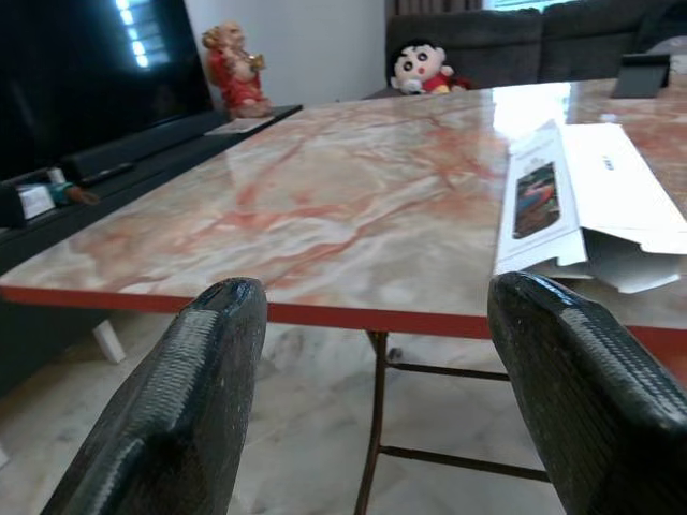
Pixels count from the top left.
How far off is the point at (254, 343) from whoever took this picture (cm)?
The depth is 9.5 cm.

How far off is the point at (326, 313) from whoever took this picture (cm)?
The depth is 29.0 cm.

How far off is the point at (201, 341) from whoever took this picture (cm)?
The depth is 6.8 cm.

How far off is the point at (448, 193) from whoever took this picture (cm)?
The depth is 44.6 cm.

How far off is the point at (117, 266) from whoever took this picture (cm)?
The depth is 39.8 cm.

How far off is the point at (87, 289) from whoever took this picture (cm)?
The depth is 36.5 cm.

